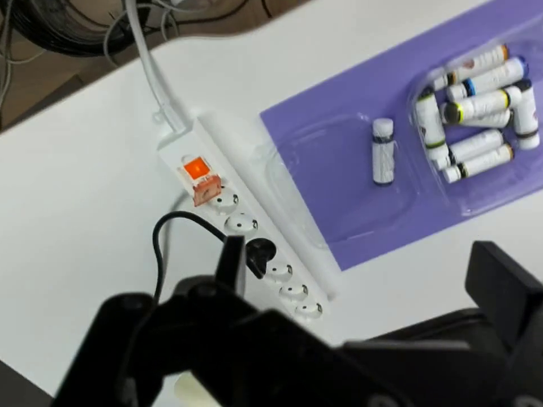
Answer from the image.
**Question:** What's the depth of the spot at pixel (475, 259) in this frame?
**Answer:** 15.4cm.

**Question:** Could you estimate how far the power strip at (242, 224) is from the camera?
**Answer:** 49.1cm.

**Question:** Is it the spot at pixel (336, 237) or the spot at pixel (106, 48) that's closer to the camera?
**Answer:** The spot at pixel (336, 237).

